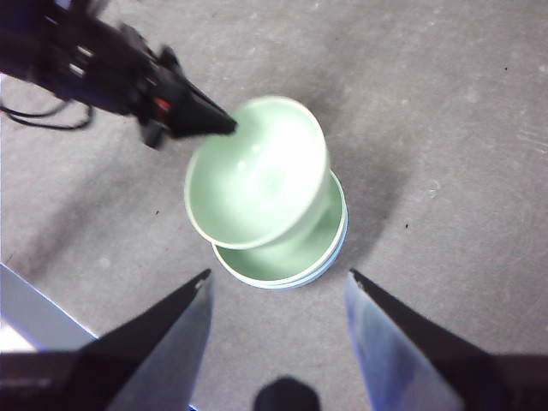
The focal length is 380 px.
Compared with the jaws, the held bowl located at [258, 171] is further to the left in the image.
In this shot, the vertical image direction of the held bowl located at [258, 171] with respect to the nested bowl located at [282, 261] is up.
